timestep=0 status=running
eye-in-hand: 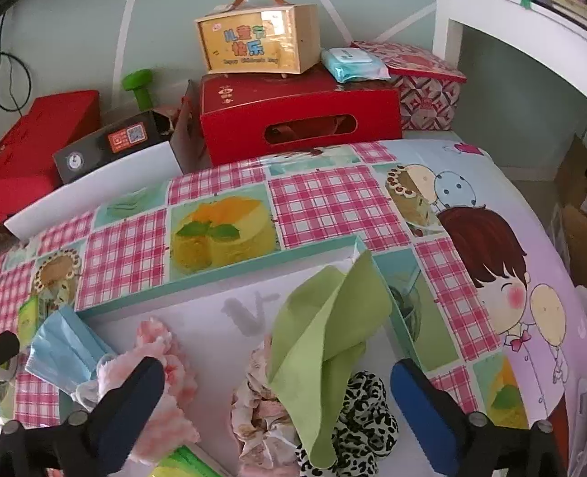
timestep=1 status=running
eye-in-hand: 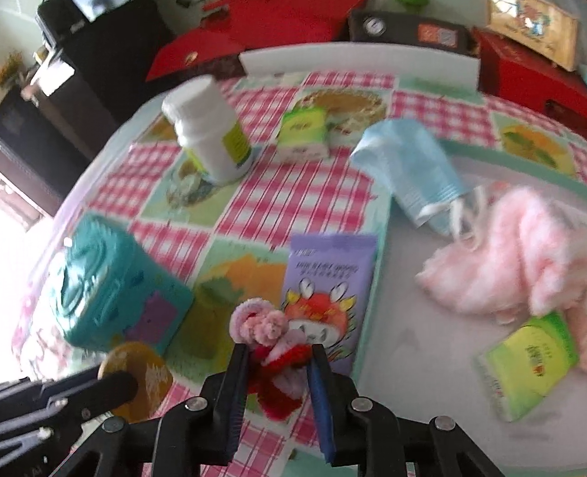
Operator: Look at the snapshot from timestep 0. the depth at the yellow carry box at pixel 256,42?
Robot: 15.9 inches
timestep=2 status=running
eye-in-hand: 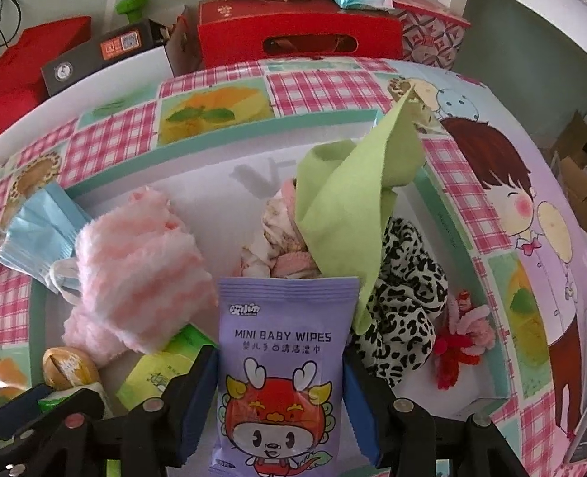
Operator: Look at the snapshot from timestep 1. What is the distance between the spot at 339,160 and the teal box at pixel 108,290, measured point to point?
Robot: 8.7 inches
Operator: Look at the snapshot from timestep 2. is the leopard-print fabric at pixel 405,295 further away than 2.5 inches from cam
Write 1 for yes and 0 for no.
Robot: 1
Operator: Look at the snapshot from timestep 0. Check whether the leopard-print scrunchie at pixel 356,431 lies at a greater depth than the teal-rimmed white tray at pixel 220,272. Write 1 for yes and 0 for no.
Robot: 0
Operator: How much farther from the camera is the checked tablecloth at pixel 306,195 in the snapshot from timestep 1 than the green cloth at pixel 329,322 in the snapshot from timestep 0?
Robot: 4.3 inches
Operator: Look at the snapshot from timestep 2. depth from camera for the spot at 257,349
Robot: 4.2 inches
